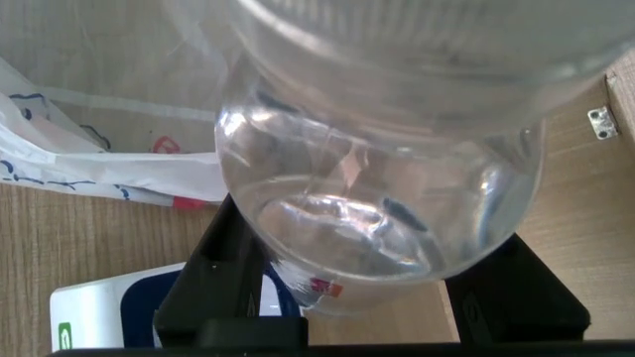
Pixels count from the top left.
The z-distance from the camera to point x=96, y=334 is 6.8 inches.
